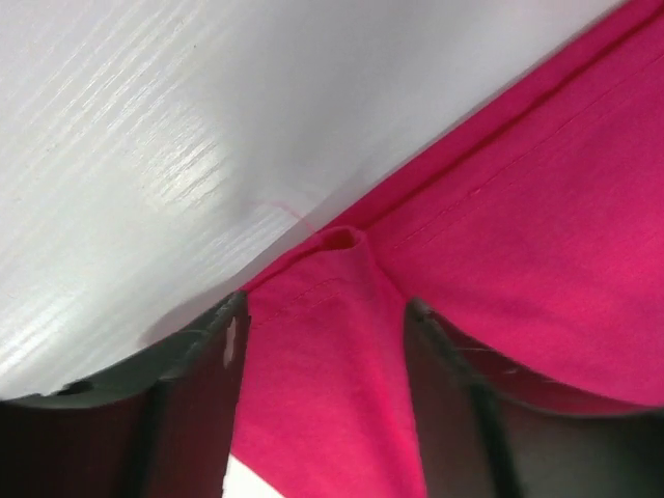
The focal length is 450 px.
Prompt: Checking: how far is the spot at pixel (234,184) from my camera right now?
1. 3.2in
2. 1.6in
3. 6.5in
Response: 3

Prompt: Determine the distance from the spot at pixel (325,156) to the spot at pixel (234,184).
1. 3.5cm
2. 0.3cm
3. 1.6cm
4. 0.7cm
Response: 1

